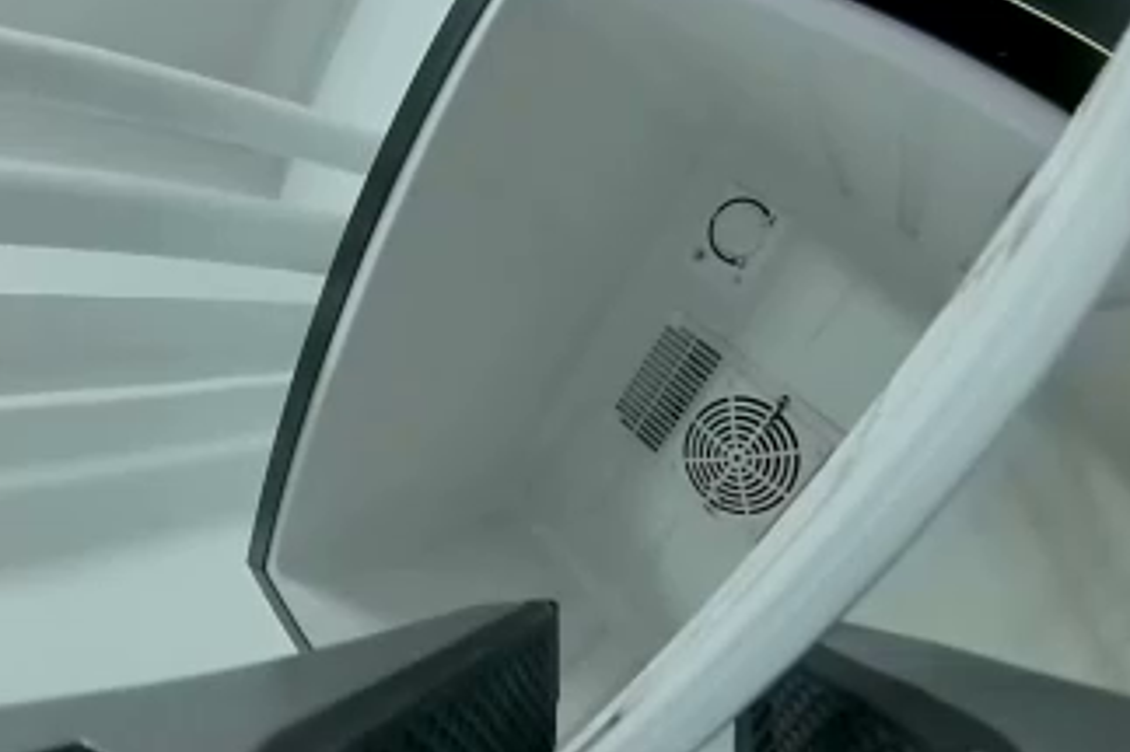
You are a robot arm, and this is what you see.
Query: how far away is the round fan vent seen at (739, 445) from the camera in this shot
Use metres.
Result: 0.34 m
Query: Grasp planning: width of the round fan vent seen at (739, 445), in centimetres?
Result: 8 cm
